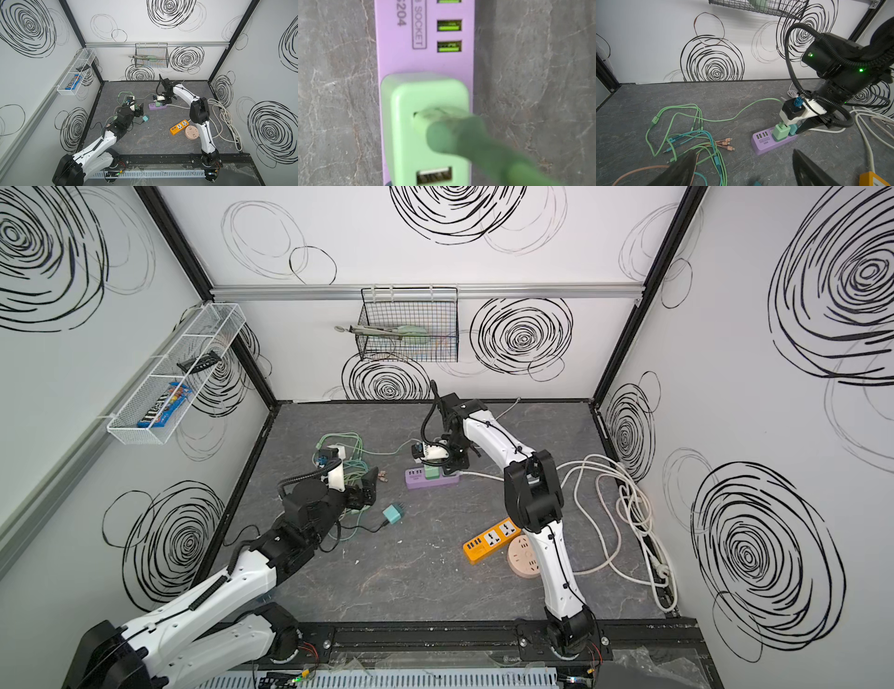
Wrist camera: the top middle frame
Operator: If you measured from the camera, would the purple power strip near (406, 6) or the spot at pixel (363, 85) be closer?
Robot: purple power strip near (406, 6)
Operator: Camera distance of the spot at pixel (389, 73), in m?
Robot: 0.111
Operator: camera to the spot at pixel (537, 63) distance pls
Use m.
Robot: 0.164
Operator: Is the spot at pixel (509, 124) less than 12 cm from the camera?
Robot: no
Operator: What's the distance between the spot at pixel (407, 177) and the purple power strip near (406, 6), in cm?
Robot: 7.5
